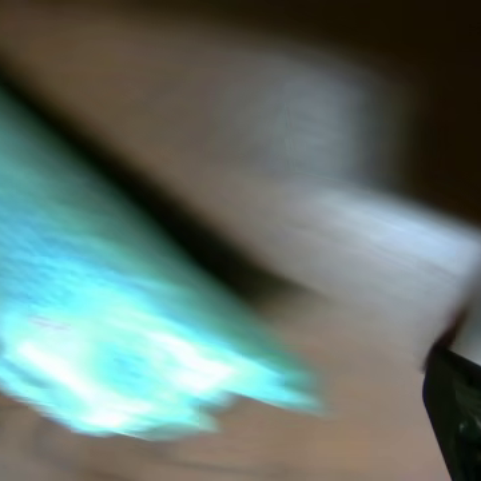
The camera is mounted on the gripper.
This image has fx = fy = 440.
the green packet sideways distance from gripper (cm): left by 1.7
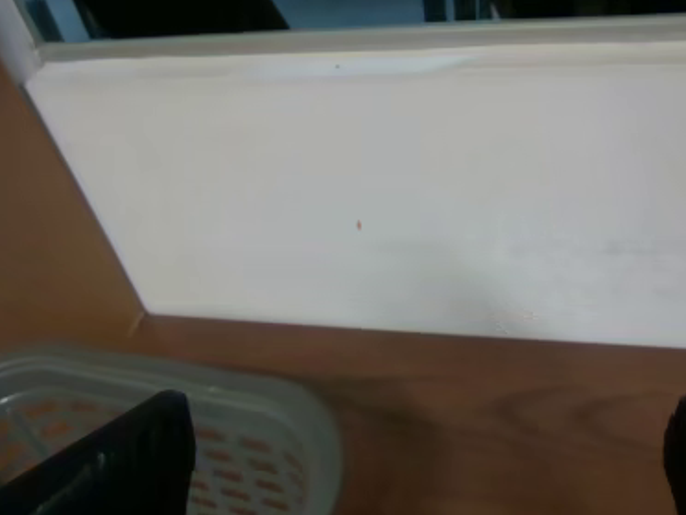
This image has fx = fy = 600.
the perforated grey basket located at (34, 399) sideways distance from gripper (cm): left by 27.7
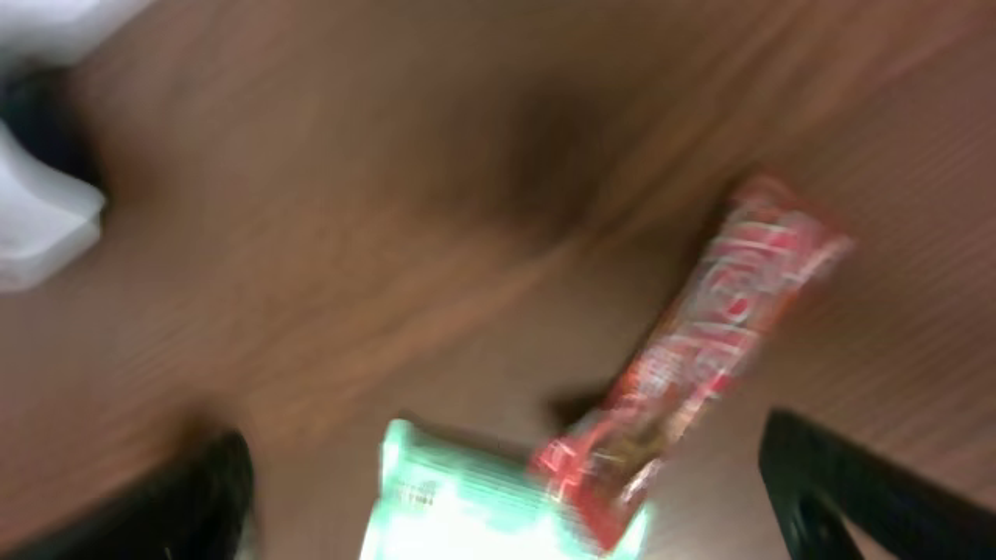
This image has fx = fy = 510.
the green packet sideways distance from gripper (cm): left by 1.4
